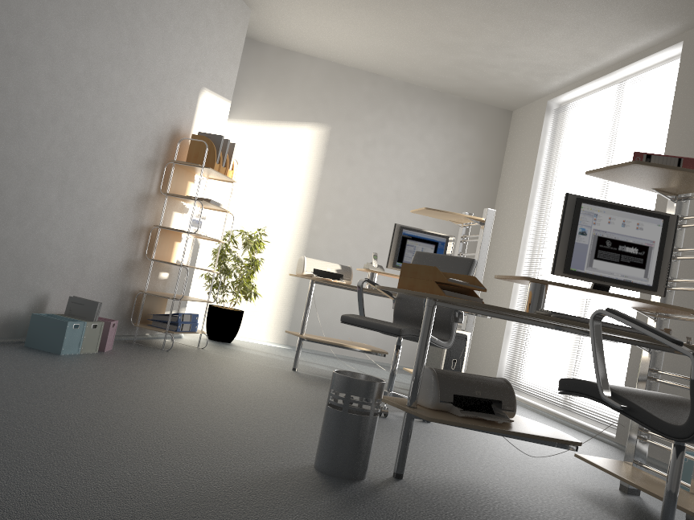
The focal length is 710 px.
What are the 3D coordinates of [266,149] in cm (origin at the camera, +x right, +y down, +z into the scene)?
(-82, -113, 722)

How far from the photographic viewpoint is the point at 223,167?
562 cm

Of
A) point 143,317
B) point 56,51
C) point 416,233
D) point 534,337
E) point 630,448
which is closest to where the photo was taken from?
point 630,448

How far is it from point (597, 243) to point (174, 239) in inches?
140

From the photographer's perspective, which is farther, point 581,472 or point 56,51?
point 56,51

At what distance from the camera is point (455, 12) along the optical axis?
5.53 m

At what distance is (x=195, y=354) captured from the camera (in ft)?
17.6

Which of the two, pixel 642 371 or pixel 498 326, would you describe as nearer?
pixel 642 371

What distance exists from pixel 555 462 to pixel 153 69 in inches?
146

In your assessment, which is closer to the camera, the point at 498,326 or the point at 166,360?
the point at 166,360

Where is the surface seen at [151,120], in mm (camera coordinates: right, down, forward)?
(-1419, -1017, 5175)

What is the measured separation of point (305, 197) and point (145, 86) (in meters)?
2.56

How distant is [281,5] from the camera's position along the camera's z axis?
6118mm

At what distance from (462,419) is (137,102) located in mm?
3372

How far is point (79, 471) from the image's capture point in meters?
2.13

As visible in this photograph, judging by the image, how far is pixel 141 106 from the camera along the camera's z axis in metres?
5.02

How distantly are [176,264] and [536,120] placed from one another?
4.00m

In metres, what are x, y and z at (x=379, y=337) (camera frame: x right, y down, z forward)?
(0.34, 0.81, 7.47)

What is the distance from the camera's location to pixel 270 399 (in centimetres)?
405

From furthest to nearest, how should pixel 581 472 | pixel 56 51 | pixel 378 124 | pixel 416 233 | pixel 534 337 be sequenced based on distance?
pixel 378 124, pixel 534 337, pixel 416 233, pixel 56 51, pixel 581 472

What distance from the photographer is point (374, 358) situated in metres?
7.46

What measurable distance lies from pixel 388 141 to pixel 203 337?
9.08 feet

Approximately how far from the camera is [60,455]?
7.39ft
